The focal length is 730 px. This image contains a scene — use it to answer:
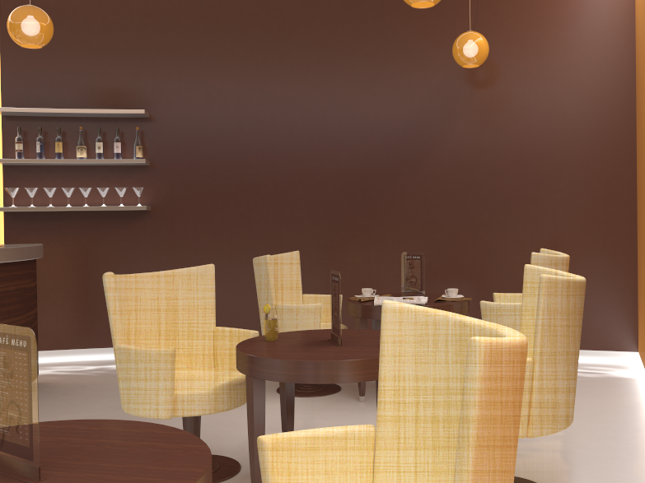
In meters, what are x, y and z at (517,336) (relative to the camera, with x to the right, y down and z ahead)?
(0.40, 0.20, 1.49)

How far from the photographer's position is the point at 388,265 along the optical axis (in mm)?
6703

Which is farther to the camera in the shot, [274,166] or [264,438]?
[274,166]

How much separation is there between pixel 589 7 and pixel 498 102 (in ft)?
3.56

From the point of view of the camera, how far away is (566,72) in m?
6.19

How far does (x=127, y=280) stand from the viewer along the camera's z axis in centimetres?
378

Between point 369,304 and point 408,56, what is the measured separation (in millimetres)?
2753

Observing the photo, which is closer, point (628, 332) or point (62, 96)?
point (628, 332)

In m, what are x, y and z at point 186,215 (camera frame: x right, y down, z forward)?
(-1.27, -0.24, 6.92)

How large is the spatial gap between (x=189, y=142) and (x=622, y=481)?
4866 millimetres

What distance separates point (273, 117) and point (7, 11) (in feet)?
8.35

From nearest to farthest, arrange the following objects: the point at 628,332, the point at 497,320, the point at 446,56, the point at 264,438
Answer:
the point at 264,438 → the point at 497,320 → the point at 628,332 → the point at 446,56

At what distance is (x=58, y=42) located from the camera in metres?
6.78

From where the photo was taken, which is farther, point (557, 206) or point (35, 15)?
point (557, 206)

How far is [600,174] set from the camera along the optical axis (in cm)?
613

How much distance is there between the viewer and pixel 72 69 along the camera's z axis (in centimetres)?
681

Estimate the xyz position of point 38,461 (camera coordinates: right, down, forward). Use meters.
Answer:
(-0.62, 0.48, 1.64)

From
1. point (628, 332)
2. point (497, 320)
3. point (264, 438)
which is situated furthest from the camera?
point (628, 332)

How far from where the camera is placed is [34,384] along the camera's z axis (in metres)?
1.64

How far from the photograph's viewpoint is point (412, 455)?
194cm

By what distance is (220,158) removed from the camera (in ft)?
22.6

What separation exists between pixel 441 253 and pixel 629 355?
6.04 ft

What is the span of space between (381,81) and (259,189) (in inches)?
59.5
